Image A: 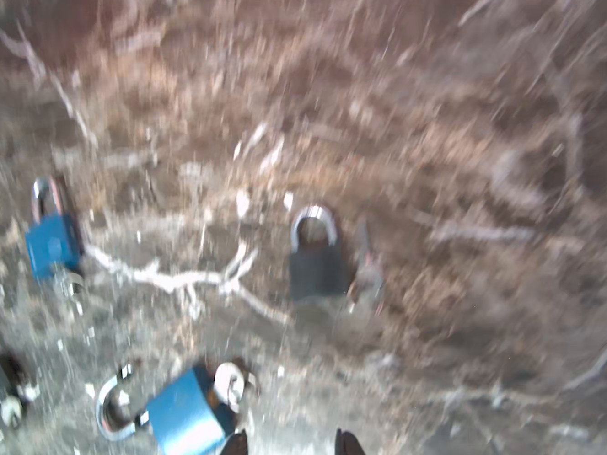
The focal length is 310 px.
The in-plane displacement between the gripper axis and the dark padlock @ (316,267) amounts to 0.7 in right and 0.6 in up.
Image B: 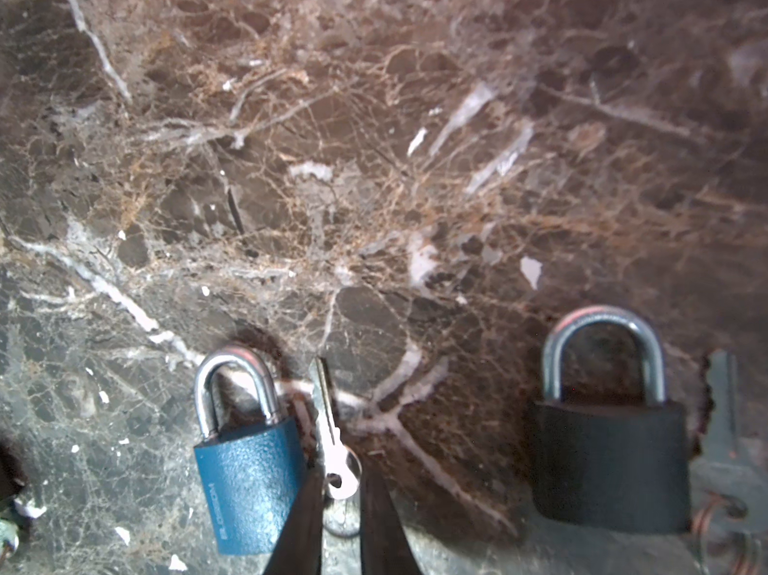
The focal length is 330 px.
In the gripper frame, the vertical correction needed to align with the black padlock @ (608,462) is 0.8 in up.
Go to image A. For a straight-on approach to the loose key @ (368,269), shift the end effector 1.9 in right and 0.5 in up.
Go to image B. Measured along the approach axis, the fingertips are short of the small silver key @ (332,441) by 0.6 in.
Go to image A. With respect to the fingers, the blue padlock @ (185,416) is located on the left.
